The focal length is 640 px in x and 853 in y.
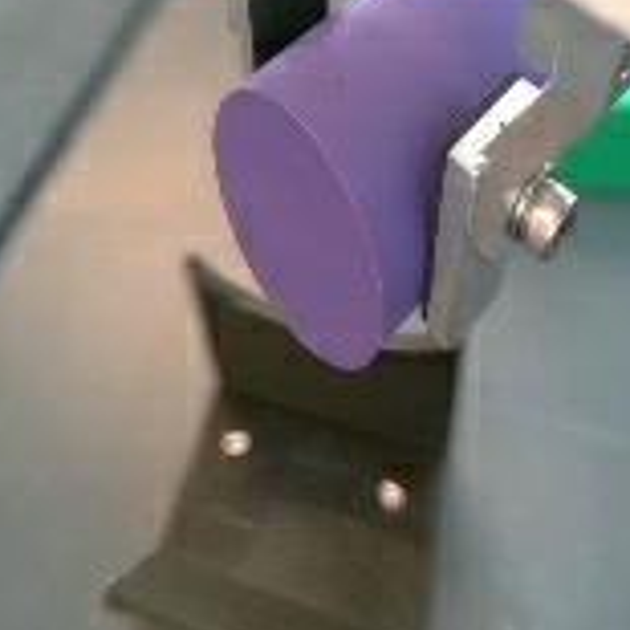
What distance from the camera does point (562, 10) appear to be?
3.65 inches

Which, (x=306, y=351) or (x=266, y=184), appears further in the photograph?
(x=306, y=351)

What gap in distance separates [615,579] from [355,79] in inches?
8.96

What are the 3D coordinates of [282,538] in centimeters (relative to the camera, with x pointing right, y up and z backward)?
(-1.4, -7.5, -28.3)

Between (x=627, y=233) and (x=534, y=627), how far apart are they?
7.41 inches

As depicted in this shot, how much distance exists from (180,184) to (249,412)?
0.476 ft

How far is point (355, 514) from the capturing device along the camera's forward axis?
0.28 m

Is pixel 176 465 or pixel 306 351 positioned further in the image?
pixel 176 465

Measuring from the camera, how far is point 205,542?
28.5cm

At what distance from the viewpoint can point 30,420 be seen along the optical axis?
1.089 ft

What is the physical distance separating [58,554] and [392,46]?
0.822ft

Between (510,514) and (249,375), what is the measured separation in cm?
13.2

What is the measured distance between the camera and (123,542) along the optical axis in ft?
0.97

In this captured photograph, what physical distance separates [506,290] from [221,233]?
0.17 m

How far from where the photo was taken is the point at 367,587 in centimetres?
26.9

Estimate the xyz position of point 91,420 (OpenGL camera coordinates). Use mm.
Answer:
(-115, -41, -329)

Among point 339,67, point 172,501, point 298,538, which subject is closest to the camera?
point 339,67

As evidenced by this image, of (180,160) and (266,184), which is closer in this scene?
(266,184)

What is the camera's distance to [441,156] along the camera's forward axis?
121mm

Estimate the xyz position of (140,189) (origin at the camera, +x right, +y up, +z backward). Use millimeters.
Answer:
(-111, 60, -408)

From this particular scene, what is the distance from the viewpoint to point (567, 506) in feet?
0.94

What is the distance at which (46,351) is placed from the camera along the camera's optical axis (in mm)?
352

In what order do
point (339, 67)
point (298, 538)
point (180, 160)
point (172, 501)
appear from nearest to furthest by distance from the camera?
point (339, 67), point (298, 538), point (172, 501), point (180, 160)
